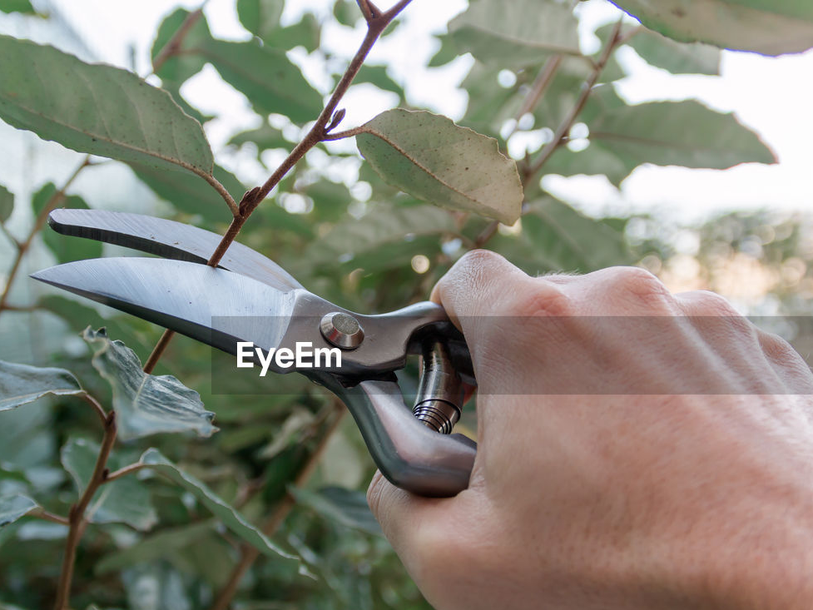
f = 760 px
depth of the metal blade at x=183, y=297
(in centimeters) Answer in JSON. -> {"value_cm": 19.0}
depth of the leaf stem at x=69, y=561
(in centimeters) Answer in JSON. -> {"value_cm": 21.8}
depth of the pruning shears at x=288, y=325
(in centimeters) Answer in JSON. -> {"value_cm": 20.0}
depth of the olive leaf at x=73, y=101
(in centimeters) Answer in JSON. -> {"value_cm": 17.2}
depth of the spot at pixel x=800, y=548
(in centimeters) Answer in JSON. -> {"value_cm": 14.6}
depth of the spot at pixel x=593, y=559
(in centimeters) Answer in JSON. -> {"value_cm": 15.2}
